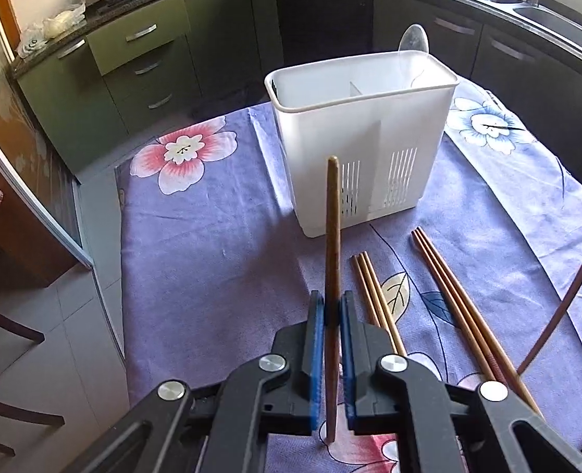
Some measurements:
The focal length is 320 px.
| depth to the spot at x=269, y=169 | 38.8 cm. |
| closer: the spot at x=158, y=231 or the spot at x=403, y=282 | The spot at x=403, y=282. |
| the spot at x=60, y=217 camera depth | 112.0 cm. |
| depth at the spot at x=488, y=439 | 5.1 cm. |
